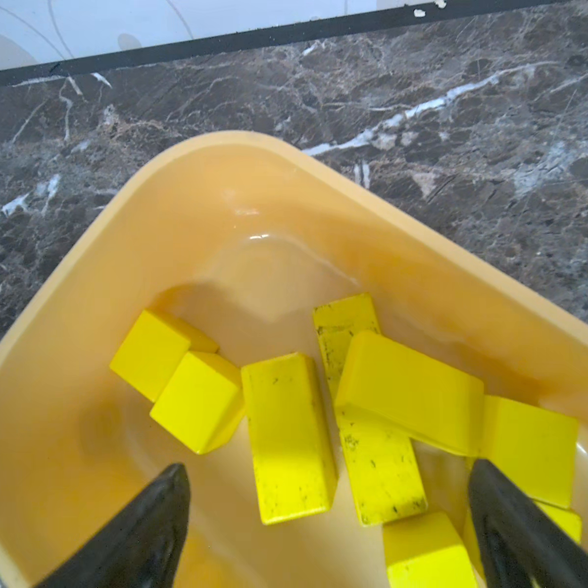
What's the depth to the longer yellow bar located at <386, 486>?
0.139m.

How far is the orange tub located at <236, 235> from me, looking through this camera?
0.175m.

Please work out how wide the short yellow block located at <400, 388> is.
0.030m.

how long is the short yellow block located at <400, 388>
0.059m.

